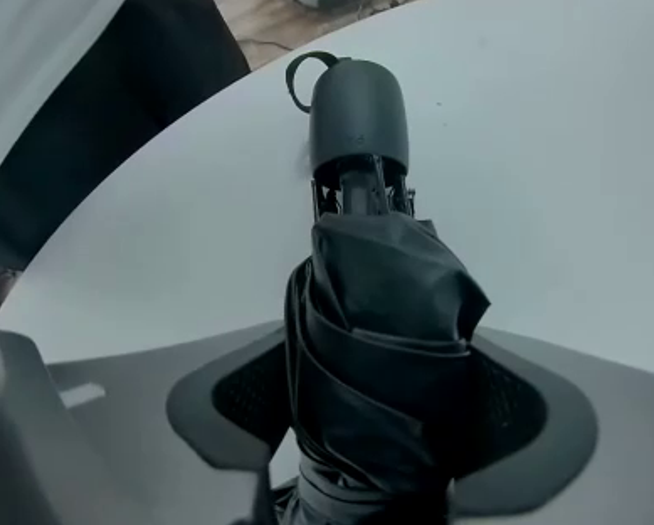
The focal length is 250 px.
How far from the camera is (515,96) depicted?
99mm

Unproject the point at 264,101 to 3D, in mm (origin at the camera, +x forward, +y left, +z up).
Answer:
(135, 42, 94)

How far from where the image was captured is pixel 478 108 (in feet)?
0.343

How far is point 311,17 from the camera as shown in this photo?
0.955 meters

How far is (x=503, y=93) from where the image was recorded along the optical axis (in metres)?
0.101

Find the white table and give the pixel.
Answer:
(606, 113)

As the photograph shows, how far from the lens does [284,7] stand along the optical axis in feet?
3.302

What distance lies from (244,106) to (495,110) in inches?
5.90

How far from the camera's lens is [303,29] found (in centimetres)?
96.4

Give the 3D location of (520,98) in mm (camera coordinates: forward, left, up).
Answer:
(98, -109, 91)

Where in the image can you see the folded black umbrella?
(375, 332)

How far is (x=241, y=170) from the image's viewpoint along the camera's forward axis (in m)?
0.138

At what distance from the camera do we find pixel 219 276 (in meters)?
0.142
